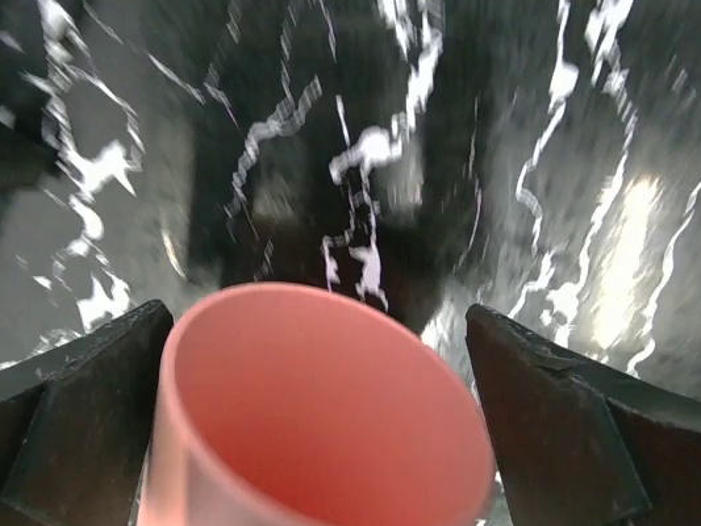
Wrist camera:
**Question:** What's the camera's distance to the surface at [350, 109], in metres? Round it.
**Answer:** About 0.15 metres

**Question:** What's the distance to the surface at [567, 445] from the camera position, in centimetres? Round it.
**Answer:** About 9 centimetres

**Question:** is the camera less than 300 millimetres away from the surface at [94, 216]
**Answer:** Yes

